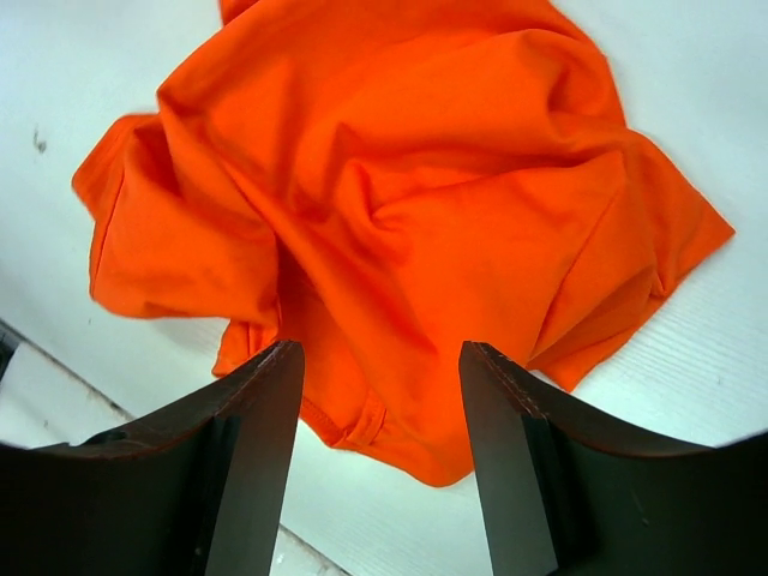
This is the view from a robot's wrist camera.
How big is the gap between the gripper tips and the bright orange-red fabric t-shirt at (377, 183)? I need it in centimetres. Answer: about 17.2 cm
